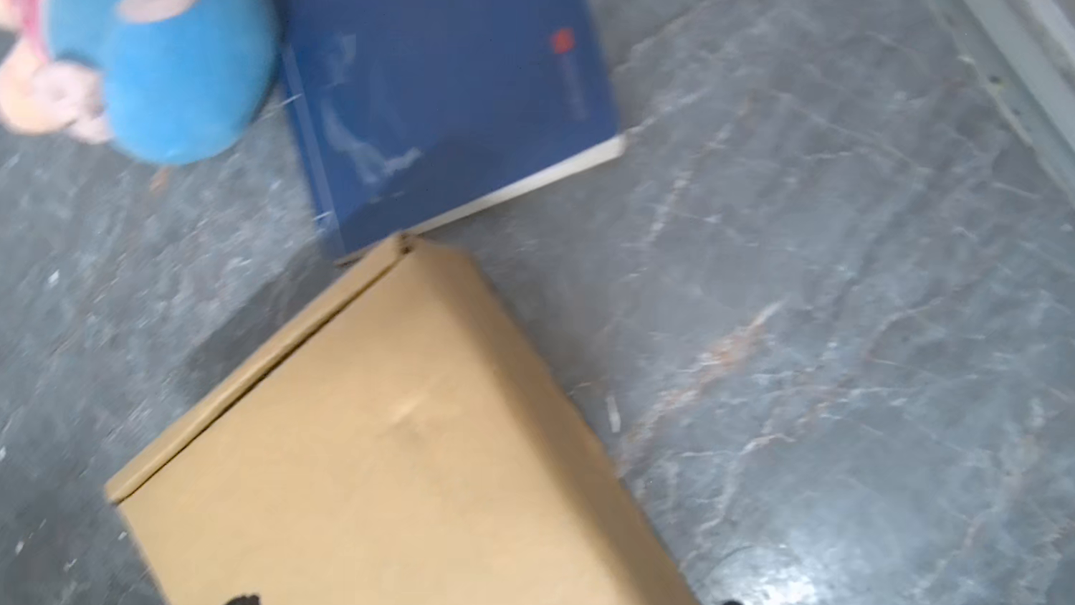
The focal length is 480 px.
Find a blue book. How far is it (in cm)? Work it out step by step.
Pixel: (451, 102)
Edge pixels: (286, 88), (587, 6)
Span in pixels = √((587 - 286)² + (88 - 6)²) = 312 px
Actual span ≈ 12.6 cm
Distance = focal length × actual span / span in pixels = 480 × 12.6 / 312 = 19.4 cm
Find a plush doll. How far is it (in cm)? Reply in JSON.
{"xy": [136, 3], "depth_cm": 15.6}
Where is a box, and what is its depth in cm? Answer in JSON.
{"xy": [389, 484], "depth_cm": 15.8}
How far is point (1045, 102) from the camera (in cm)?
15.1
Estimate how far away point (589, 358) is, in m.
0.19
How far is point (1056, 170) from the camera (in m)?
0.15
